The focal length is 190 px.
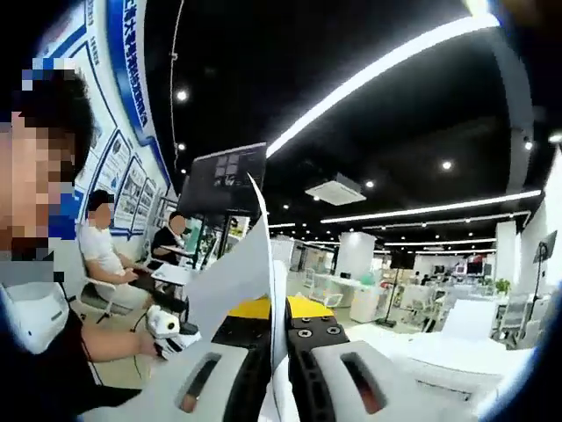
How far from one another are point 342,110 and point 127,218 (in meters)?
3.69

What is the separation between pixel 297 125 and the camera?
6.571ft

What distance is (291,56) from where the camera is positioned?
1446mm

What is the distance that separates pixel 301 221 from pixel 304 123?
382.2cm

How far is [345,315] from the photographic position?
11.223 feet

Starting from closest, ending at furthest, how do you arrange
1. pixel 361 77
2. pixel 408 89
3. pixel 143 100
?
pixel 361 77 → pixel 408 89 → pixel 143 100

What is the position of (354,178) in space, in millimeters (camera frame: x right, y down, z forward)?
(1474, -719, 3428)

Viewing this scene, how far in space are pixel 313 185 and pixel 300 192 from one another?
3.236 feet

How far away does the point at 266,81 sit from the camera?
186.1 centimetres

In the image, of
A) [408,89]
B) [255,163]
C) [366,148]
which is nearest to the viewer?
[255,163]

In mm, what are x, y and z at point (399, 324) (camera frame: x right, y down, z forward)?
(2559, 2363, 2804)

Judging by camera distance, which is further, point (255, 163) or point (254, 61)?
point (254, 61)

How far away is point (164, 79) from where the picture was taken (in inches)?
65.97

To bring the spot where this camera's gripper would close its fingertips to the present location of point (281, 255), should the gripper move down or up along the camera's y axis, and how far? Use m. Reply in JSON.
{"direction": "down", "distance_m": 0.582}

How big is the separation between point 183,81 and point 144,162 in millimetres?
1534

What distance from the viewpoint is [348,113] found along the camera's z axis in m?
2.04

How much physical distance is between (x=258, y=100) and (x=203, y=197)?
6.278ft

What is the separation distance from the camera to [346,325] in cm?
283.7

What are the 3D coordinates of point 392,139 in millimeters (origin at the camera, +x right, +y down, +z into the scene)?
(1621, -1084, 2167)

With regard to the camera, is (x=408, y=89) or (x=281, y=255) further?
(x=281, y=255)

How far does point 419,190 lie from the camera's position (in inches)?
118.50

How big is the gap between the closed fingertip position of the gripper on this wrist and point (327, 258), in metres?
5.81

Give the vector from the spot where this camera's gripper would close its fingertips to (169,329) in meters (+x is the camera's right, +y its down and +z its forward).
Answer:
(-0.286, 0.229, 0.203)

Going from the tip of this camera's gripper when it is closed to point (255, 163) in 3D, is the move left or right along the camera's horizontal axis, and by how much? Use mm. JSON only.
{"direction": "left", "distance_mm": 123}

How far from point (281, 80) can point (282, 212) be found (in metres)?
4.14

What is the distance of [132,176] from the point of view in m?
2.14

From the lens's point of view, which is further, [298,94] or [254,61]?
[298,94]
